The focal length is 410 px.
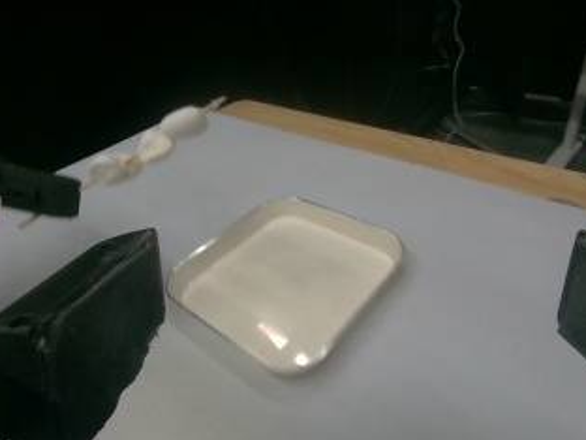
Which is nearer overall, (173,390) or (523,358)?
(523,358)

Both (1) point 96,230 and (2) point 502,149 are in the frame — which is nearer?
(1) point 96,230

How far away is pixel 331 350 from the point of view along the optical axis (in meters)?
0.26

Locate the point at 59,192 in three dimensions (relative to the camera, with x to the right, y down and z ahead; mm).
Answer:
(-135, -16, 245)

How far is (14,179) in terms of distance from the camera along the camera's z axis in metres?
0.24

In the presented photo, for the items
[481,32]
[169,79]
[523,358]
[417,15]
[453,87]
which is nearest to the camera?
[523,358]

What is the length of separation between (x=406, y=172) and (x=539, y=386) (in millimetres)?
255

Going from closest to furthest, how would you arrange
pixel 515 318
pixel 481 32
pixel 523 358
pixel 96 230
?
1. pixel 523 358
2. pixel 515 318
3. pixel 96 230
4. pixel 481 32

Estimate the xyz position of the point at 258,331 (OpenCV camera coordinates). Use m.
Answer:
(-0.024, 0.079, 0.291)

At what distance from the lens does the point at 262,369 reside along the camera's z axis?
0.27 metres

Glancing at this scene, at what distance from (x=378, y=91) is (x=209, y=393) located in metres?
1.51

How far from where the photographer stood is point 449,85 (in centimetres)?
178.8

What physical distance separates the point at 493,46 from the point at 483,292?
5.438 feet

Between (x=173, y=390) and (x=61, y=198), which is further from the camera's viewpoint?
(x=173, y=390)

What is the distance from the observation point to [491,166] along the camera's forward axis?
45.1 centimetres

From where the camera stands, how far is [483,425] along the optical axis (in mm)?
216

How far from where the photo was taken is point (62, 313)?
0.198 ft

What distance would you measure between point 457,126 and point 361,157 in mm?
1487

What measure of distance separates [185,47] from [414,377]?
48.85 inches

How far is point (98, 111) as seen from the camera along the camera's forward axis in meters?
1.11

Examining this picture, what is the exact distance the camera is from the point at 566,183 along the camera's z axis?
0.40 m

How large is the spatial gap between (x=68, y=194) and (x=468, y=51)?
1825 mm

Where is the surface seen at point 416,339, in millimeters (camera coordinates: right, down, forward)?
(82, 80, 267)
